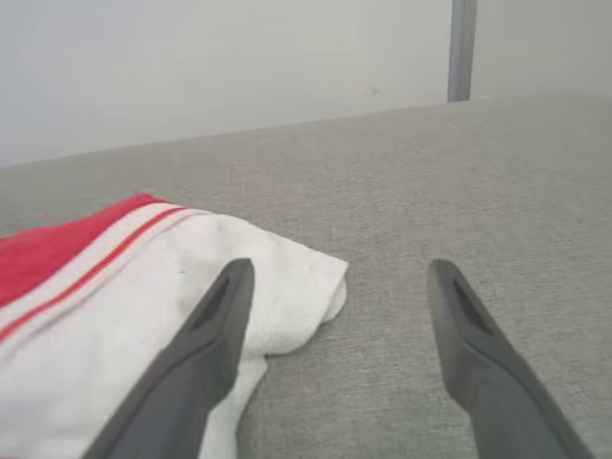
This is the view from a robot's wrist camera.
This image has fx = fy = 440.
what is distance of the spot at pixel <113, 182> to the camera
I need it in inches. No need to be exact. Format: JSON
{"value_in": 13}

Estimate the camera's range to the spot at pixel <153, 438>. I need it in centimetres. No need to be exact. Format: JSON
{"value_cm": 7}

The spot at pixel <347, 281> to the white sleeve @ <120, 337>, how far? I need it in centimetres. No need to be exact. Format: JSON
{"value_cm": 10}

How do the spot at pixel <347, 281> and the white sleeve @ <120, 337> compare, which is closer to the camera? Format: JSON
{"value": "white sleeve @ <120, 337>"}

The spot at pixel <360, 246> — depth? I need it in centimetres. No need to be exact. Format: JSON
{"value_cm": 23}

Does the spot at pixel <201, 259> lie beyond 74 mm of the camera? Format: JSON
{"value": true}

